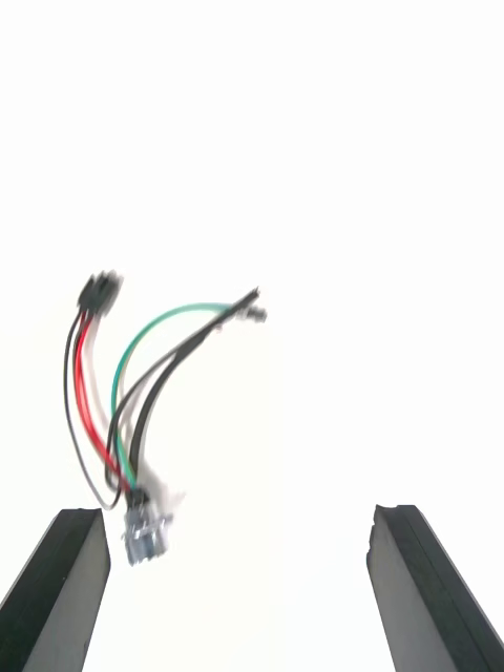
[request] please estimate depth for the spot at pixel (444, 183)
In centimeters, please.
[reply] 25.1
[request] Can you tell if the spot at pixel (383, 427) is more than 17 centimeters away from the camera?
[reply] Yes.
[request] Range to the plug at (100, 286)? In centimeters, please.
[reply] 23.6
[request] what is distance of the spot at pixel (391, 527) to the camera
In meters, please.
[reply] 0.102
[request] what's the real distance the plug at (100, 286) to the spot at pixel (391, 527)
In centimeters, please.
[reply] 19.6
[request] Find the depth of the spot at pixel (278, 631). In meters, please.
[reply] 0.279
